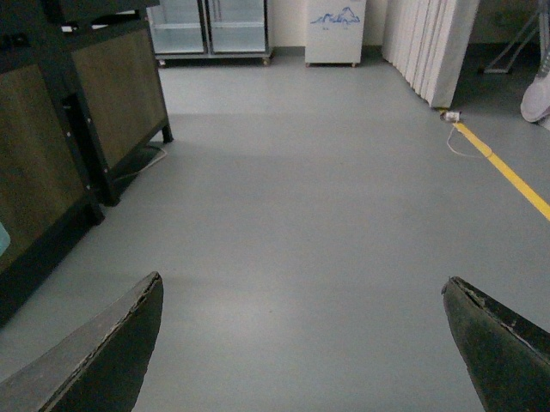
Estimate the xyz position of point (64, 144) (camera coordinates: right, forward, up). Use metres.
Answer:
(-0.670, 1.076, 0.208)

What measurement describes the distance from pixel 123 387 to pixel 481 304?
0.09m

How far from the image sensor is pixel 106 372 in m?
0.07

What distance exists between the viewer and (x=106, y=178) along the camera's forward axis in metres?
1.25

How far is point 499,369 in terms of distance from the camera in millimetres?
78

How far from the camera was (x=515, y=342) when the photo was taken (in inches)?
2.87

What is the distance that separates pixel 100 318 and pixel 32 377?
1.7 cm

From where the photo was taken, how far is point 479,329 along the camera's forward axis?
0.273 ft

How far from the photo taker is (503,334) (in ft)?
0.25

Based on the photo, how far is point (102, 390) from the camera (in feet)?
0.23

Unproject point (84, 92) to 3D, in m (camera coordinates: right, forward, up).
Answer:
(-0.647, 1.151, 0.401)

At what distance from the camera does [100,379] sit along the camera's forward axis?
7.0 centimetres

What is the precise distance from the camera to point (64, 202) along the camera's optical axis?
108.2cm

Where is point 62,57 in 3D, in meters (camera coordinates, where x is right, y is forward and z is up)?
(-0.658, 1.047, 0.474)

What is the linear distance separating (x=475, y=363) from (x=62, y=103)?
4.299ft
